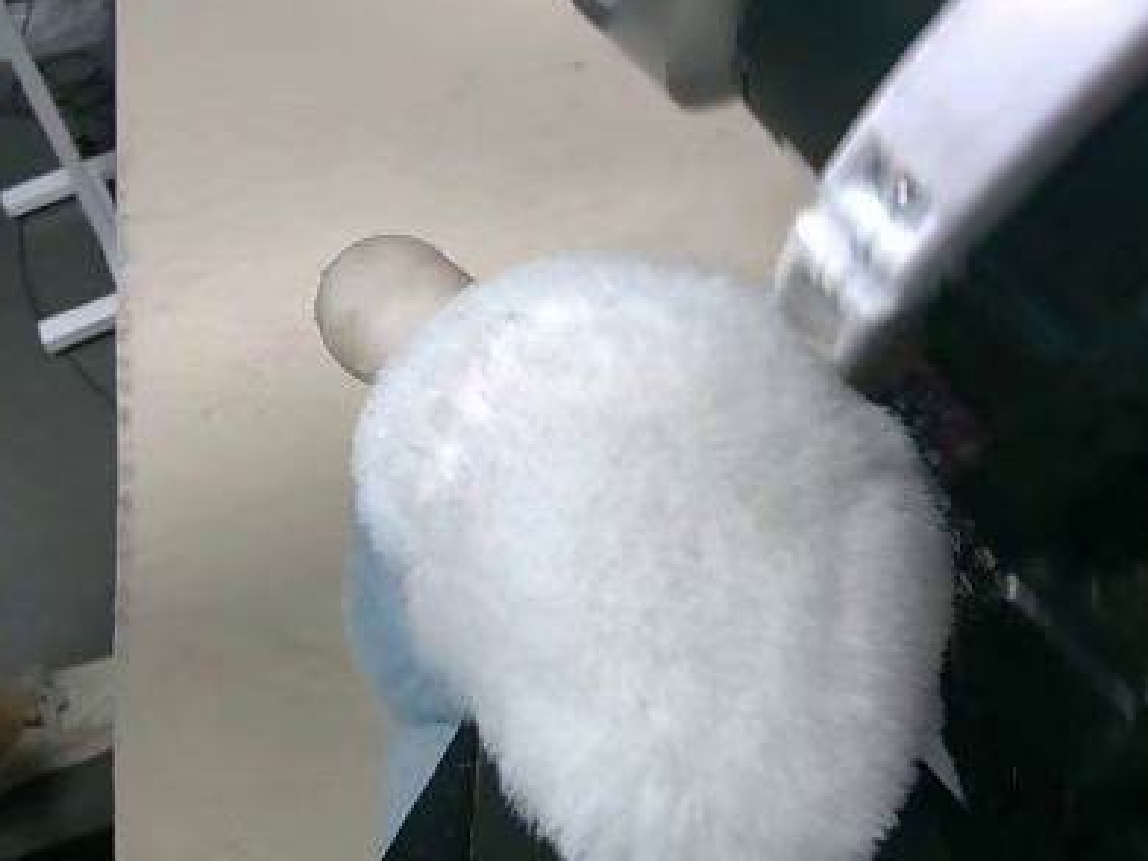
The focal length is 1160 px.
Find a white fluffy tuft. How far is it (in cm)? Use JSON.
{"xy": [665, 642], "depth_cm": 6.4}
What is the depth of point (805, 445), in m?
0.066
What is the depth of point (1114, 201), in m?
0.060
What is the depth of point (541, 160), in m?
0.241
